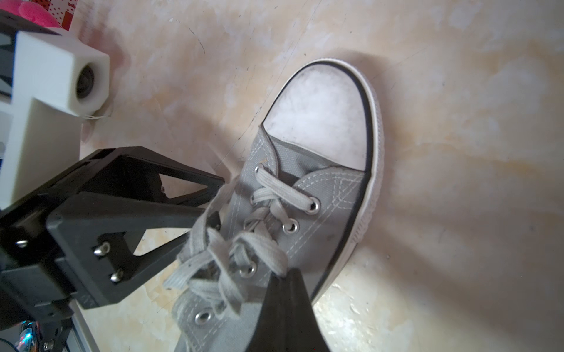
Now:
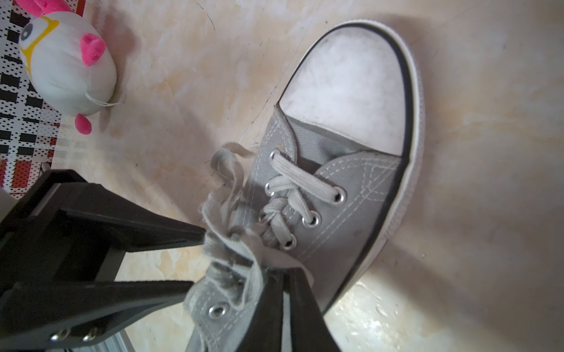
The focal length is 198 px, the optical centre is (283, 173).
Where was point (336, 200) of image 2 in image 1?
[311, 208]
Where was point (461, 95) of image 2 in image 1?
[413, 121]
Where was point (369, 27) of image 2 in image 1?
[337, 65]
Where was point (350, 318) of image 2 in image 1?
[327, 318]
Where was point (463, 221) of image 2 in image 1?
[418, 226]
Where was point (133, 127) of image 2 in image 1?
[119, 140]
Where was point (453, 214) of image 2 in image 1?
[411, 220]
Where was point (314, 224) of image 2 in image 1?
[293, 231]
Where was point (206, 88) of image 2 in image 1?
[195, 105]
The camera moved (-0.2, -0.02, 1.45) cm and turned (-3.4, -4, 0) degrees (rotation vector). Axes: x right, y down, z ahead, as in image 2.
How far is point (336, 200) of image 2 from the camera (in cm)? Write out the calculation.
Match in image 1: (311, 208)
Lens distortion: small
Without the rotation = (311, 208) rotated by (3.4, 4, 0) degrees = (325, 196)
Parallax in x = 325 − 336 = -11 px
Pixels from centre = 325 − 283 = 42 px
Depth = (focal length × move right − pixels from centre × move ahead) / parallax = (198 × (-0.2) − 42 × 1.45) / (-11) = (-39.6 − 60.9) / (-11) = -100.5 / (-11) = 9.1 cm
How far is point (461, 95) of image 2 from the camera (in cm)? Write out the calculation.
Match in image 1: (413, 121)
Lens distortion: small
Without the rotation = (413, 121) rotated by (3.4, 4, 0) degrees = (436, 105)
Parallax in x = 436 − 461 = -25 px
Pixels from centre = 436 − 283 = 153 px
Depth = (focal length × move right − pixels from centre × move ahead) / parallax = (198 × (-0.2) − 153 × 1.45) / (-25) = (-39.6 − 221.85) / (-25) = -261.45 / (-25) = 10.5 cm
